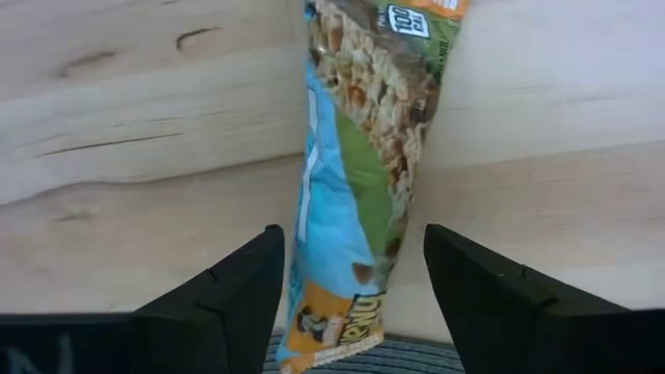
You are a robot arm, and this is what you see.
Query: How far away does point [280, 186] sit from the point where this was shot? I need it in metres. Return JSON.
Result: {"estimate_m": 0.11}
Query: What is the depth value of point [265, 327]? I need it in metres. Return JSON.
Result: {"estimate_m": 0.08}
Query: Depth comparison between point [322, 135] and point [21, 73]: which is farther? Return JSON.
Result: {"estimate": "point [21, 73]"}
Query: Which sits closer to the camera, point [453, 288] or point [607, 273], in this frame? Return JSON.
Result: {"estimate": "point [453, 288]"}
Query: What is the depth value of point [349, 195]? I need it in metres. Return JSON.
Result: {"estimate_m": 0.09}
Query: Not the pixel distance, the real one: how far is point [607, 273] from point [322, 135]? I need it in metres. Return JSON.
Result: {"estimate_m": 0.11}
